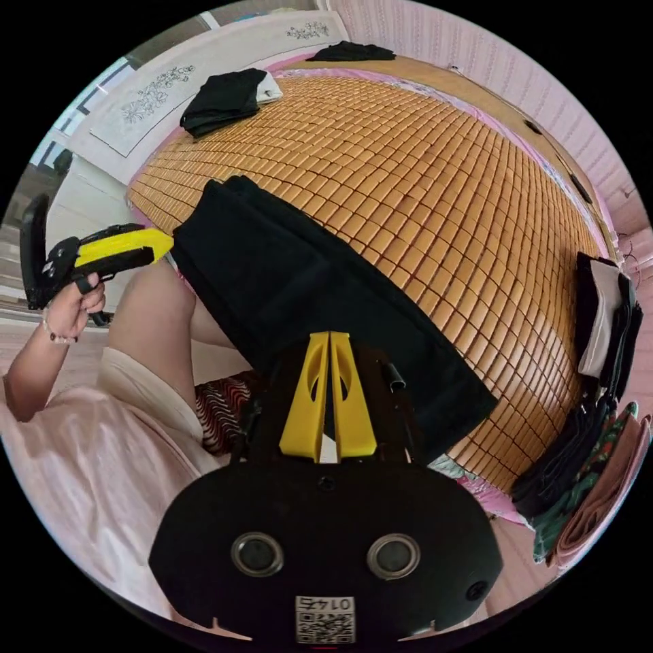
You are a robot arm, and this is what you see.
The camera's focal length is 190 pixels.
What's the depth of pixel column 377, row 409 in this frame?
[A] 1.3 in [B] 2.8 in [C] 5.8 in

[B] 2.8 in

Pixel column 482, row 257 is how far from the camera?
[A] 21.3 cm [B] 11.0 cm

[A] 21.3 cm

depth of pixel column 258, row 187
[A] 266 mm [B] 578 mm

[A] 266 mm

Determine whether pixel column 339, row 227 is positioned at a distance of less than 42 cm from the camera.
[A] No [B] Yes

[B] Yes

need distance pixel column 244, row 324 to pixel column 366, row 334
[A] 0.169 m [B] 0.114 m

[A] 0.169 m

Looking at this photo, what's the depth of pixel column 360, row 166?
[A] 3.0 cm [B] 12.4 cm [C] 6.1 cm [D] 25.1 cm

[D] 25.1 cm

